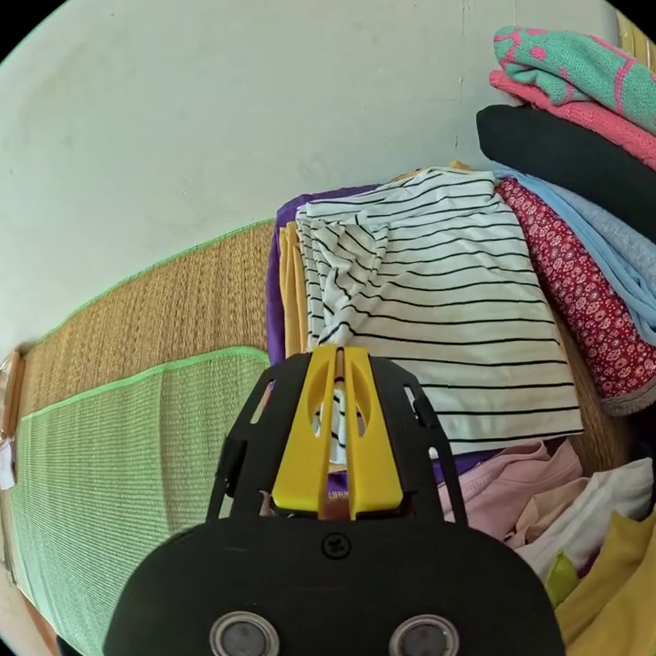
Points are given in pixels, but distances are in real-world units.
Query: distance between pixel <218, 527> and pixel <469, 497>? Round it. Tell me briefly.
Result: Roughly 28 cm in a straight line.
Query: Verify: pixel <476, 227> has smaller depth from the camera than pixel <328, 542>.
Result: no
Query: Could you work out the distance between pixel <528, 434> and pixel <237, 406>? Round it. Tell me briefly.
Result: Looks like 39 cm.
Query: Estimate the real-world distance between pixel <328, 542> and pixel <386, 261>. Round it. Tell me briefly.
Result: About 34 cm, straight-line.
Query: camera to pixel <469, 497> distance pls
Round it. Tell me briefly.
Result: Roughly 20 cm from the viewpoint.
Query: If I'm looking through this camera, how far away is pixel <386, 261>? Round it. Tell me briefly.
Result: Pixel <386, 261> sits about 34 cm away.
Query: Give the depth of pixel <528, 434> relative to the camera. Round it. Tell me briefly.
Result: 20 cm, roughly.
